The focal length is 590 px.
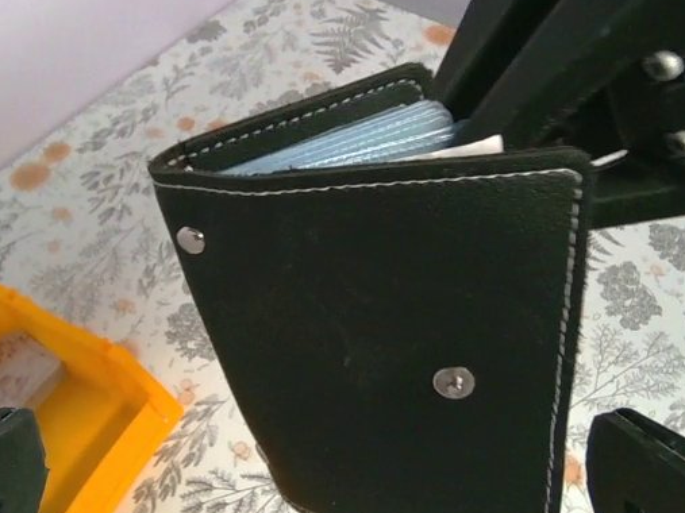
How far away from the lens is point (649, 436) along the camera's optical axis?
3.26 inches

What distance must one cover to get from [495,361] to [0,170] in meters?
0.616

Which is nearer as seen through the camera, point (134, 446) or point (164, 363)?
point (134, 446)

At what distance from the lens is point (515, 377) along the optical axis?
12.7cm

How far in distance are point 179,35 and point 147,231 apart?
31.8 cm

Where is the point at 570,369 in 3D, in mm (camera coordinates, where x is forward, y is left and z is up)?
(125, -47, -23)

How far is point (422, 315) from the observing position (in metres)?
0.122

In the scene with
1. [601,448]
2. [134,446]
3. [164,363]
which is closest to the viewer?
[601,448]

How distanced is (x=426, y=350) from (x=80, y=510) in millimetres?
341

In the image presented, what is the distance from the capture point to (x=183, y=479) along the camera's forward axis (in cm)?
42.9

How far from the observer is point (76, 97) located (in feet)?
2.079

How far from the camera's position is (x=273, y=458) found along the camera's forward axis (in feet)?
0.507

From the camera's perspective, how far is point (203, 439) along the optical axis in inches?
17.60

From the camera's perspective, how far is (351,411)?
13.9 centimetres

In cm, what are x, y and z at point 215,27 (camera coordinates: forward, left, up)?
(74.8, 16.8, 30.2)

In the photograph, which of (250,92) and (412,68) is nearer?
(412,68)

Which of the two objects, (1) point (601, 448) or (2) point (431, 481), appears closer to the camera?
(1) point (601, 448)

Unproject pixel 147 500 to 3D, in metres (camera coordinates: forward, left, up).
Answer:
(0.419, 0.141, -0.175)

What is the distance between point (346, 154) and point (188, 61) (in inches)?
25.46

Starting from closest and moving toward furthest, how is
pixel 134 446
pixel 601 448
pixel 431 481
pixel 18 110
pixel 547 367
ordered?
pixel 601 448 → pixel 547 367 → pixel 431 481 → pixel 134 446 → pixel 18 110

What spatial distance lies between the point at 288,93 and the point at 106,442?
16.89 inches

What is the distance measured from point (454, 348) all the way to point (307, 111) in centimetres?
6.2

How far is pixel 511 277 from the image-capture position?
11.4cm
